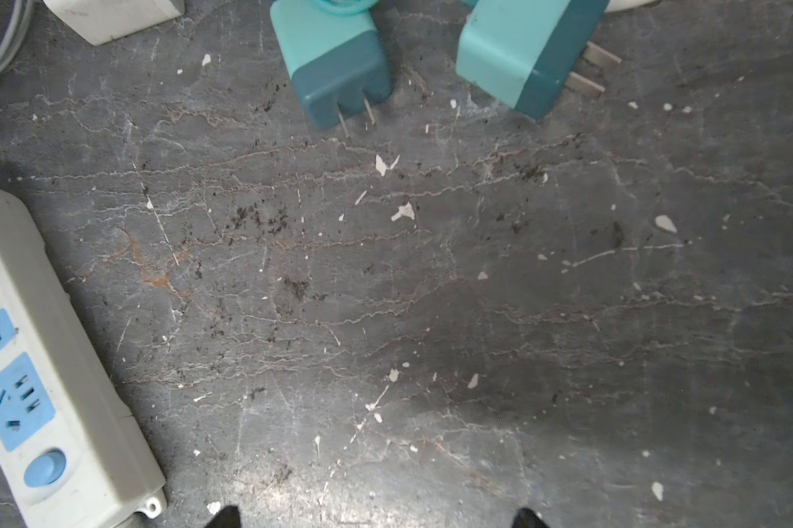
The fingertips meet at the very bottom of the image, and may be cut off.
**What's the lateral misalignment of the power strip at pixel column 75, row 457 relative to the jaws? No need to be exact. Don't use digits.**
fourteen centimetres left

**The power strip at pixel column 75, row 457 — how far ahead of the fingertips along the approach axis? No need to be exact. Don't use digits.**
six centimetres

